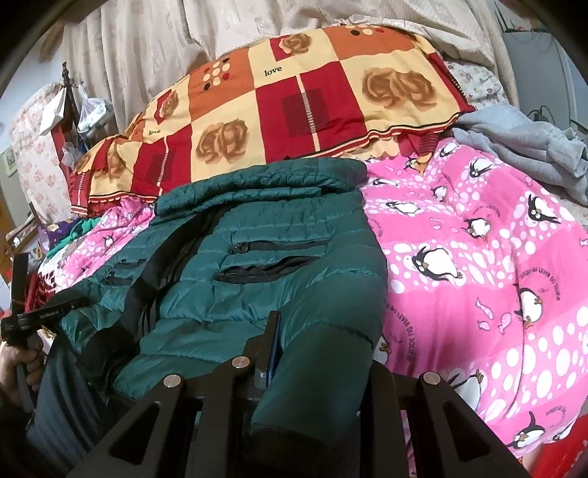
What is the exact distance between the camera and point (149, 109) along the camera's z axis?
2.159 feet

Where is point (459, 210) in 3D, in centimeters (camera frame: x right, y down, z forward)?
(24.4, -7.4, 27.1)

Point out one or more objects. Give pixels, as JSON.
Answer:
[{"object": "grey garment", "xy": [525, 146]}]

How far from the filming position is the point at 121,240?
23.33 inches

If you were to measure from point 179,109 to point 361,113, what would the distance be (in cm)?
64.3

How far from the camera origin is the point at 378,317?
99mm

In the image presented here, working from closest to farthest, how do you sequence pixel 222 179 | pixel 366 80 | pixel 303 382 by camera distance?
pixel 303 382
pixel 222 179
pixel 366 80

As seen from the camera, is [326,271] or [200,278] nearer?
[326,271]

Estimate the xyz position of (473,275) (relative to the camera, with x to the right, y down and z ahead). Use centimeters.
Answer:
(17.1, 1.5, 17.0)

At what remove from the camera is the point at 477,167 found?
242 mm

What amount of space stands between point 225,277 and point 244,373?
0.142 meters

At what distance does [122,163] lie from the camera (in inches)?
24.12

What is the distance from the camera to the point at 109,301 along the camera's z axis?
0.730ft

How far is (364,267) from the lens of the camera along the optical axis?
0.127m

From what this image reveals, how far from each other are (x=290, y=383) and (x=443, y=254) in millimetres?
209

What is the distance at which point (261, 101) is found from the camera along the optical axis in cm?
53.5

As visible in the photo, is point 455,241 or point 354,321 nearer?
point 354,321

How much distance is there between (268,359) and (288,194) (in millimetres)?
296
